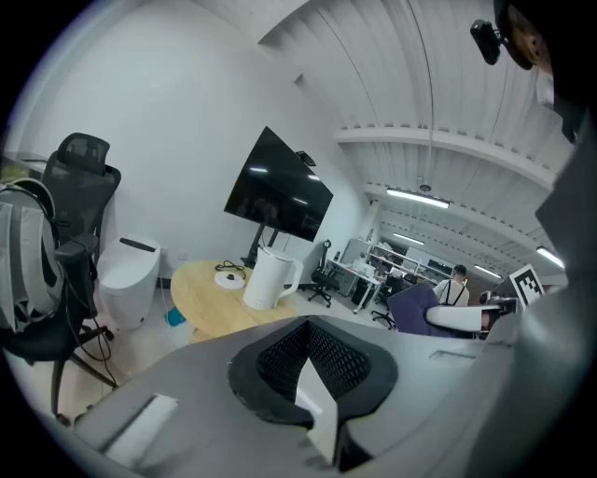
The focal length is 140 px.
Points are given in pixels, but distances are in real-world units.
[request] Compute the norm of the vector from the spot at (282, 235) to the spot at (186, 174). Roughly is fine. Say it as you would aloud.
[reply] One hundred thirty centimetres
[request] I'd like the distance from the camera to the spot at (360, 269). Roughly is fine. Say it as you would aloud.
[reply] Two hundred seventy-four centimetres
[request] Compare the depth of the spot at (415, 166) and the spot at (186, 174). Which is farther?
[reply] The spot at (415, 166)
[request] Estimate depth: the spot at (341, 293). Roughly is fine. Say it as you would aloud.
[reply] Three hundred twenty-nine centimetres
[request] Is the spot at (263, 291) in front of the spot at (282, 235), as seen from the camera? (Y/N)
[reply] Y
[request] Depth of the spot at (219, 236) from the viewer? Roughly is fine. Say it as you would aloud.
[reply] One hundred thirty-two centimetres
[request] Measure the straight-line distance from the spot at (341, 293) to the spot at (219, 236). Roughly is fine. Say it as you would aloud.
[reply] Three hundred one centimetres
